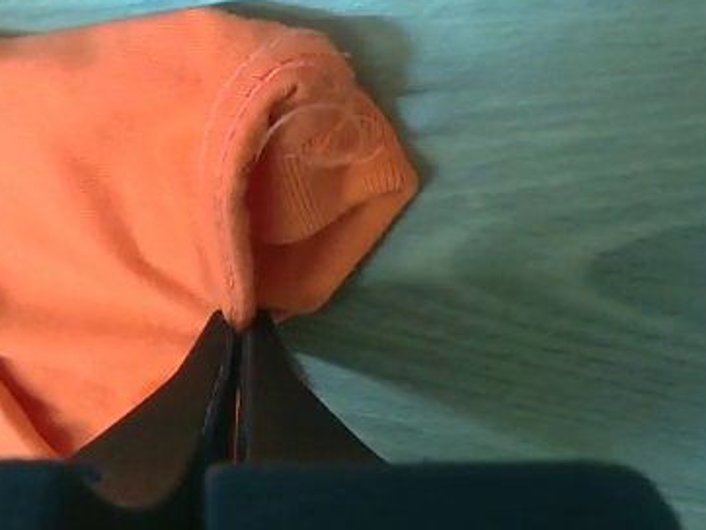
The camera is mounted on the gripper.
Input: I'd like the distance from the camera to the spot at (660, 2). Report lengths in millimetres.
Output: ~106 mm
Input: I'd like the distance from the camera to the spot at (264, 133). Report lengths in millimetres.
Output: ~122 mm
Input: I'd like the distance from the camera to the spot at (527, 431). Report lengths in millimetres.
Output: ~142 mm
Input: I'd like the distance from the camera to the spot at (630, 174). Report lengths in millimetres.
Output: ~117 mm
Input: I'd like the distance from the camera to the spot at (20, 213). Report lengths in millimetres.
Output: ~157 mm
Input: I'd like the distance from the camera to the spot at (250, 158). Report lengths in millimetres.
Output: ~123 mm
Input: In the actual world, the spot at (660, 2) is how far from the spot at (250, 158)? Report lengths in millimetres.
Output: ~63 mm
